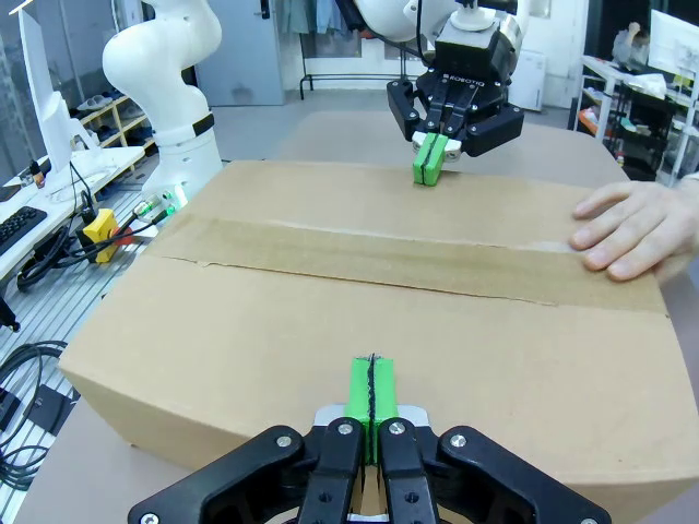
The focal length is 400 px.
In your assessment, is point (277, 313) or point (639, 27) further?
point (639, 27)

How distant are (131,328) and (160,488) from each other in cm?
12.7

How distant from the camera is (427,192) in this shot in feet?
0.946

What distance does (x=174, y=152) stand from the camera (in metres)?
0.627

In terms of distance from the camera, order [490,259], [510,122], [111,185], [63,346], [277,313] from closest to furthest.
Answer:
1. [277,313]
2. [490,259]
3. [510,122]
4. [63,346]
5. [111,185]

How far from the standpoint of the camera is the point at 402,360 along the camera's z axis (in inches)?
6.56

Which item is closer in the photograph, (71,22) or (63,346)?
(63,346)

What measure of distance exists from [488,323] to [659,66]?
295.2cm

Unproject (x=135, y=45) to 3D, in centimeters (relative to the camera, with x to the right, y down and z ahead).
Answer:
(-31.4, -33.0, 45.0)

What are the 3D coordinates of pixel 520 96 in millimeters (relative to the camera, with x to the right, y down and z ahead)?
(1595, -1663, 3269)

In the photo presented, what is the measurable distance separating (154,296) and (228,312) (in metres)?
0.051

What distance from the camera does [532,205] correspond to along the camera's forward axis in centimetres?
26.3

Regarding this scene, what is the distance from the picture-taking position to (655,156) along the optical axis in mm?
2155

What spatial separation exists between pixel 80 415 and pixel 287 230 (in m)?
0.240

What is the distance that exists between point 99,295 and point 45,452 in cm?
30.9

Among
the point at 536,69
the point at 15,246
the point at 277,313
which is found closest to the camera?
the point at 277,313

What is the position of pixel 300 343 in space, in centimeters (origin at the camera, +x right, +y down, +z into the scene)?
(-2.3, 3.2, 17.7)

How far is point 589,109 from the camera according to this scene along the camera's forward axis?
2.559 m

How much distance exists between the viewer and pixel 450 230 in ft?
0.776

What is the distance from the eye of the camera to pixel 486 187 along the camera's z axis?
29.2 cm

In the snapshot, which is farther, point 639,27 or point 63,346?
point 639,27

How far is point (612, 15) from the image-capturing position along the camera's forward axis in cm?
259.5

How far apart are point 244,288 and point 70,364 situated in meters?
0.107
